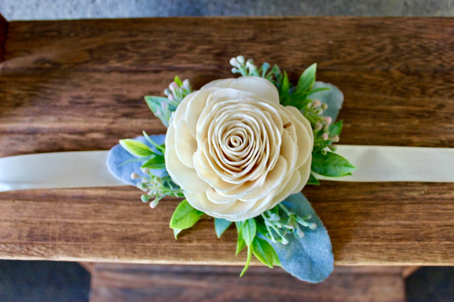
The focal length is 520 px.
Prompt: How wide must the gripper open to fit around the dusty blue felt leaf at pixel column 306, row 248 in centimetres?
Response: Approx. 2.8 cm

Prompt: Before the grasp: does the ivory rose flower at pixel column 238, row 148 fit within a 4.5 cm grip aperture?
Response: No

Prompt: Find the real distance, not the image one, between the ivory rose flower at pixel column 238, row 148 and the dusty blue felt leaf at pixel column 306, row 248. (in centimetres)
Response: Approx. 8.4 cm

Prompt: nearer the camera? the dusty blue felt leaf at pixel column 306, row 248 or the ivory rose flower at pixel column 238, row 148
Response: The ivory rose flower

